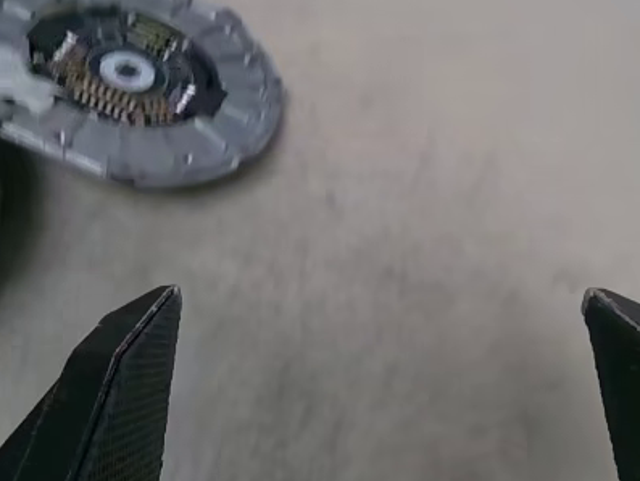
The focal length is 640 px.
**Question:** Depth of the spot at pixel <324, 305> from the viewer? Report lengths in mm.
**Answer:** Approximately 173 mm.

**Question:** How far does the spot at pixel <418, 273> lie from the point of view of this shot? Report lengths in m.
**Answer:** Around 0.185 m.

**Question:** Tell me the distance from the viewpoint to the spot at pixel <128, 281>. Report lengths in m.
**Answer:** About 0.163 m from the camera.

